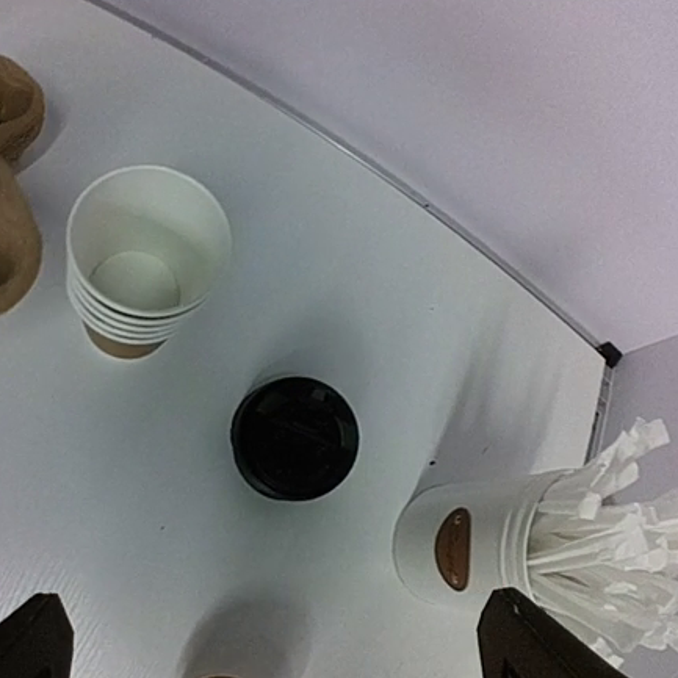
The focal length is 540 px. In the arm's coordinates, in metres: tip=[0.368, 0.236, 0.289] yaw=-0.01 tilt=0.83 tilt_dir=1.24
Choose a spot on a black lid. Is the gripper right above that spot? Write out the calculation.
Black lid: pixel (295, 429)
Going straight down, the gripper lands at: (142, 549)
Offset right in the image: about 0.101 m
Offset up in the image: about 0.086 m
Image right, in the arm's axes = (cos(yaw), sin(yaw)) = (cos(-0.01), sin(-0.01)) = (1.000, -0.010)
Image up, in the arm's axes = (-sin(yaw), cos(yaw)) = (0.010, 1.000)
Move = offset right * image right + offset up * image up = 0.101 * (1.000, -0.010) + 0.086 * (0.010, 1.000) = (0.102, 0.085) m
New position = tip + move = (0.368, 0.236) + (0.102, 0.085) = (0.470, 0.321) m
Length of the move = sqrt(0.102^2 + 0.085^2) = 0.133 m
Lined up (within 0.02 m)? 0.133 >= 0.02, so no
